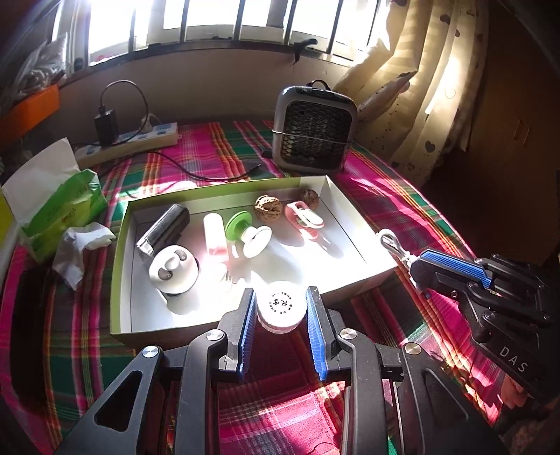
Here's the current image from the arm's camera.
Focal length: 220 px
**What would a ruler say the pink clip is, lengthwise? Reply in plain English.**
Best guess, 47 millimetres.

**Need the closer of the plaid cloth and the box seen at (x=347, y=261) to the camera. Reply in plain English.**
The plaid cloth, it seems.

**Estimate depth: the pink clip. Reply in plain English.**
About 230 millimetres.

